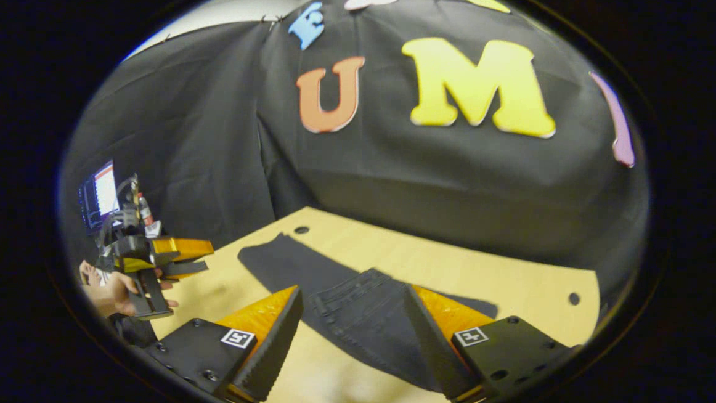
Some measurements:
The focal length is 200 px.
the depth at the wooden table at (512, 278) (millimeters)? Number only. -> 365
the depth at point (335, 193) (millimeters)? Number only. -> 723
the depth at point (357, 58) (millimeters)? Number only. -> 499
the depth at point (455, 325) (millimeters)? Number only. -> 78
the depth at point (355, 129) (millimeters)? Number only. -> 598
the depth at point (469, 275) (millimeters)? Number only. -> 414
